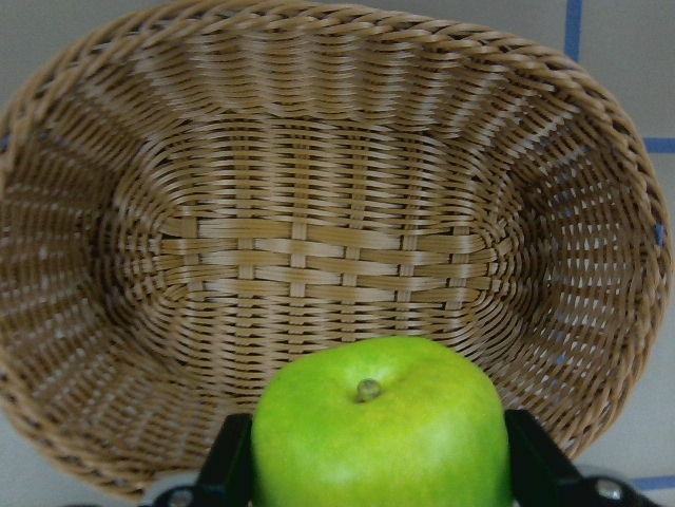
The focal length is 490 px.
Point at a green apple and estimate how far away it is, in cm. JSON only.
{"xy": [390, 421], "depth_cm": 13.7}
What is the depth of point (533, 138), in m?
0.279
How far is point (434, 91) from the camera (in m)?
0.267
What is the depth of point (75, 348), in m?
0.261
